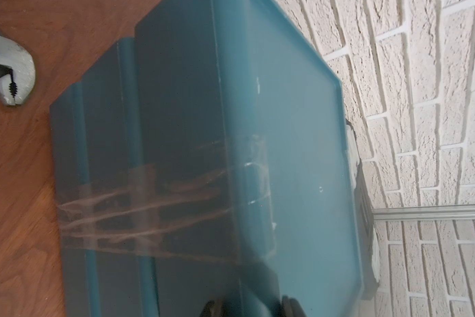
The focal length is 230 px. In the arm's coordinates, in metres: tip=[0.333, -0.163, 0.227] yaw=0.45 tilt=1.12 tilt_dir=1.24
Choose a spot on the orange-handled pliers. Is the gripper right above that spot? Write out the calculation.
Orange-handled pliers: at (4, 61)
Going straight down, the gripper lands at: (61, 261)
Error right in the image ≈ -0.067 m
Error up in the image ≈ 0.153 m
Image right, in the arm's axes = (cos(yaw), sin(yaw)) = (cos(0.45), sin(0.45)) = (0.900, 0.435)
Image up, in the arm's axes = (-sin(yaw), cos(yaw)) = (-0.435, 0.900)
Move = error right · image right + error up · image up = -0.067 · (0.900, 0.435) + 0.153 · (-0.435, 0.900) = (-0.127, 0.109) m
Goal = tip + move = (0.333, -0.163) + (-0.127, 0.109) = (0.206, -0.054) m
Length of the move = √((-0.127)² + 0.109²) = 0.167 m
Lined up (within 0.02 m)? 0.167 ≥ 0.02, so no
